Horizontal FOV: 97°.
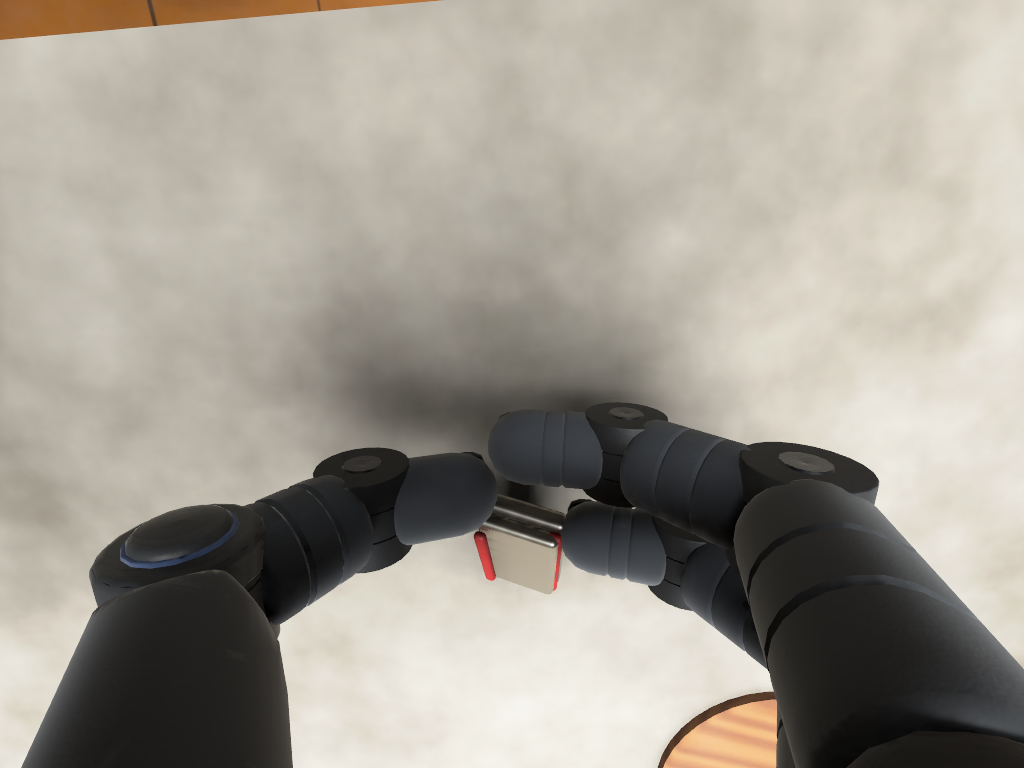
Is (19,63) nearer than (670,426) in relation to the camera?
No

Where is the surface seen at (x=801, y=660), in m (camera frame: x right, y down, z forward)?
(0.033, 0.032, 0.053)

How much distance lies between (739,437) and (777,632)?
134mm

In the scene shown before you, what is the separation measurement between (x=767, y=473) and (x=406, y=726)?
22.1 centimetres

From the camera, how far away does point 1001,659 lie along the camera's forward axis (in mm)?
46

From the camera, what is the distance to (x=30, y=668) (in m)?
0.206

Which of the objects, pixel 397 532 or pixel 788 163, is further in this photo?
pixel 788 163

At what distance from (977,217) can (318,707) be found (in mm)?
333

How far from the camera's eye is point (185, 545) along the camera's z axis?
8.0cm

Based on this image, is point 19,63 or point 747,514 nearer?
point 747,514

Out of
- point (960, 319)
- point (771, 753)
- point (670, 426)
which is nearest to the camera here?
point (670, 426)

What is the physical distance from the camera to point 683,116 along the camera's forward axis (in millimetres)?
150

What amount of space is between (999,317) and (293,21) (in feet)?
0.868

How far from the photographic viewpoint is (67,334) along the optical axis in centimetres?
16.6

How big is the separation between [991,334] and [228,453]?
0.294 m

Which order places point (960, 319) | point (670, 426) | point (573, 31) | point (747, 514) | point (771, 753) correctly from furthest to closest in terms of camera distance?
point (771, 753) > point (960, 319) > point (573, 31) > point (670, 426) > point (747, 514)

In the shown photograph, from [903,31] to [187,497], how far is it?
0.302 m

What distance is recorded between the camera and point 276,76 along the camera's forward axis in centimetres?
14.5

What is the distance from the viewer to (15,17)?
87.8 centimetres

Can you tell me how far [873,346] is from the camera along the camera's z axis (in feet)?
0.563

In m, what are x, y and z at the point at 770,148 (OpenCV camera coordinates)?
(0.086, -0.079, 0.153)

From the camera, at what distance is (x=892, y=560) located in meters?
0.059

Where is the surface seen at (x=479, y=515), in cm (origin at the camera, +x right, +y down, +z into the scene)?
(-0.9, 3.5, 12.3)
